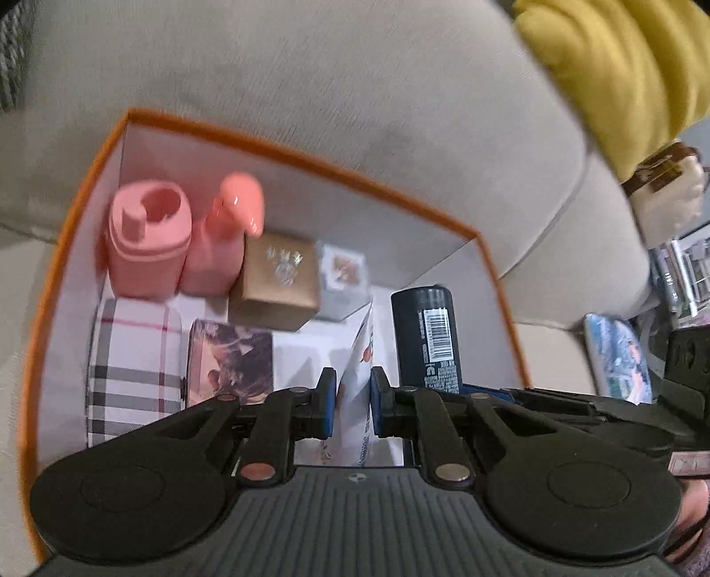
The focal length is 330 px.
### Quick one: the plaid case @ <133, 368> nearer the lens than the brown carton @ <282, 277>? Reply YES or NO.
YES

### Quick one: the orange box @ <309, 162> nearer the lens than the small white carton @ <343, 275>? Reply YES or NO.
YES

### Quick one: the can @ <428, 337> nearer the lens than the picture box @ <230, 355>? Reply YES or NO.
YES

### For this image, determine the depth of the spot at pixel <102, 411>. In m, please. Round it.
0.13 m

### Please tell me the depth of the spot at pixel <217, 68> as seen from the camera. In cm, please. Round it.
14 cm

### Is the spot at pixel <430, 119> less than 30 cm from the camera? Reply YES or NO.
YES

